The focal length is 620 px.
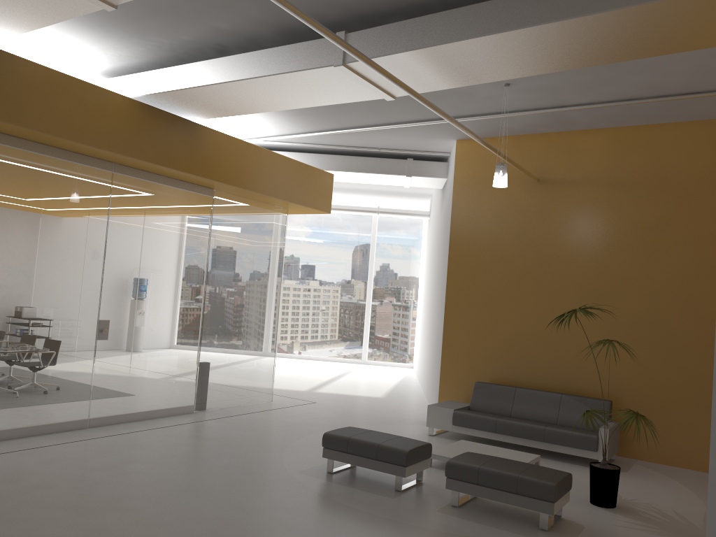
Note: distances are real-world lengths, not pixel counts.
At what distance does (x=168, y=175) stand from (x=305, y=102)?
2.41 meters

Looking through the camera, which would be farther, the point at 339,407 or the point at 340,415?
the point at 339,407

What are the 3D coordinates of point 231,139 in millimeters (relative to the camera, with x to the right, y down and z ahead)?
(-1783, -1823, 8761)

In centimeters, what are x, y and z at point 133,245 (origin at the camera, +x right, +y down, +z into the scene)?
(-291, -30, 805)

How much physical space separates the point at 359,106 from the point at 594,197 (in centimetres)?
355

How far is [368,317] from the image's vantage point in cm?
1788

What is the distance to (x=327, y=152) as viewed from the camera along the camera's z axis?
11466 mm

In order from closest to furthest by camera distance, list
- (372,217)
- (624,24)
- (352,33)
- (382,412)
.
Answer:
(624,24)
(352,33)
(382,412)
(372,217)

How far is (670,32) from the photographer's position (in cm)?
485

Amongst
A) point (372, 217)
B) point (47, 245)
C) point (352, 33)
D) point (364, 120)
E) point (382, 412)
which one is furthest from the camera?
point (372, 217)

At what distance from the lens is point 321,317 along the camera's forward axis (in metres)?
18.0

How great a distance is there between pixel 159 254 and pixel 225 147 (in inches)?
68.0

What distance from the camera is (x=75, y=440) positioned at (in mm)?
6962

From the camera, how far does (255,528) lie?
15.6 feet

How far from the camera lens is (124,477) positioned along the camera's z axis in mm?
5746

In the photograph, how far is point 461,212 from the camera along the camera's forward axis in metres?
9.81

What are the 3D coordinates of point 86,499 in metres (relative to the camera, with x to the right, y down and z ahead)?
(-2.24, 1.90, 5.10)

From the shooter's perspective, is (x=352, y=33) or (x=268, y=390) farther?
(x=268, y=390)

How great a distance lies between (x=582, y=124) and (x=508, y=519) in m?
5.61

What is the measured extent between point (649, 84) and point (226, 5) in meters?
4.72

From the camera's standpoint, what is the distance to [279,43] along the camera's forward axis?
263 inches

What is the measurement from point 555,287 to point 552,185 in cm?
150

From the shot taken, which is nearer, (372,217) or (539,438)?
(539,438)
